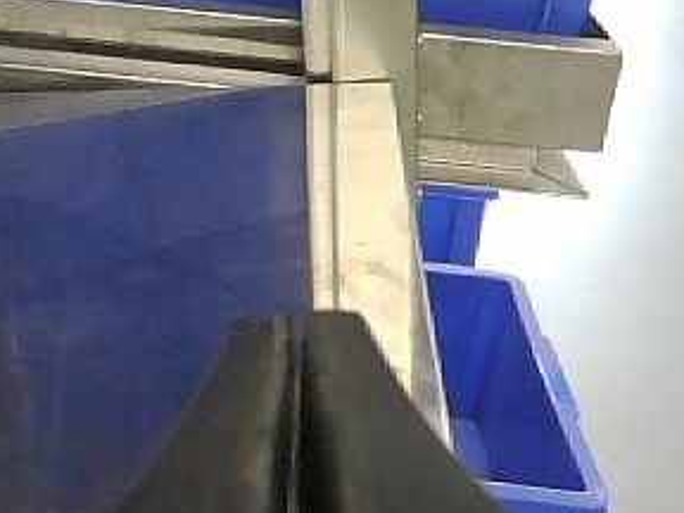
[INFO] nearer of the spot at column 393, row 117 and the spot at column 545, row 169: the spot at column 393, row 117
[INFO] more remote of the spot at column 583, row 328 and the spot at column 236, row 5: the spot at column 583, row 328
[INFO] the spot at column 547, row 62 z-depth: 716 millimetres
